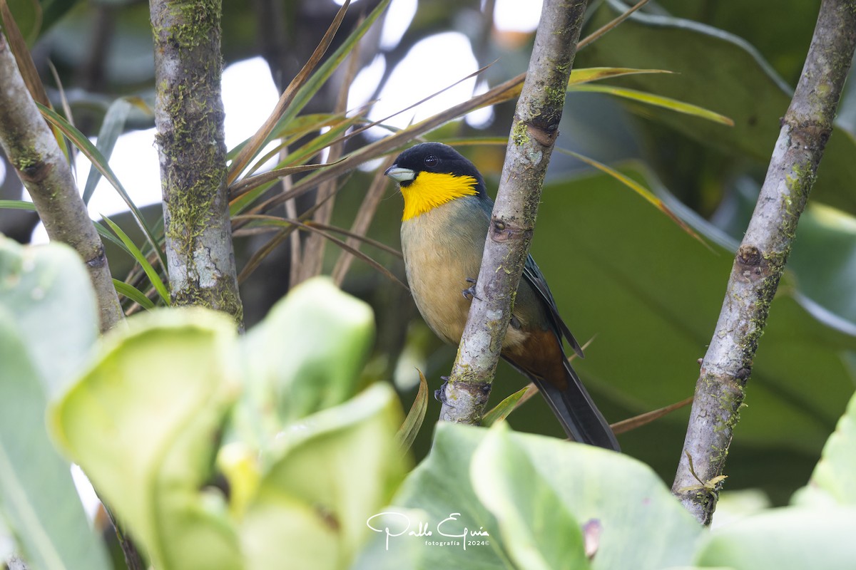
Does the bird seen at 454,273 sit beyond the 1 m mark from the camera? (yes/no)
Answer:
no
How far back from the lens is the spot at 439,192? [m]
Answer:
0.597 m
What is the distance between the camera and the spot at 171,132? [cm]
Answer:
40.6 cm
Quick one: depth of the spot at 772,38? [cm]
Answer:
66.7 cm
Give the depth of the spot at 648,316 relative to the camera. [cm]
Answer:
60.0 cm
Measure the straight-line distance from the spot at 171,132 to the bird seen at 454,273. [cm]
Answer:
19.3 cm
